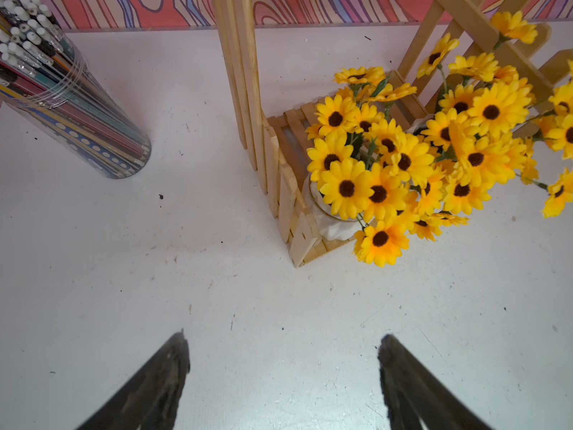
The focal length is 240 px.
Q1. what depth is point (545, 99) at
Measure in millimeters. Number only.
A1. 223

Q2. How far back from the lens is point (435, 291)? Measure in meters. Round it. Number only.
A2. 0.32

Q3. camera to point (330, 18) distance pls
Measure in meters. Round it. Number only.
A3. 0.48

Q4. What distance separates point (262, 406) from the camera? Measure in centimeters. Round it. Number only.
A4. 27

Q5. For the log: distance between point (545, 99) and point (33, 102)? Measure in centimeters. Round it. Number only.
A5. 47

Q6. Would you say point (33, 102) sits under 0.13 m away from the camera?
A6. no

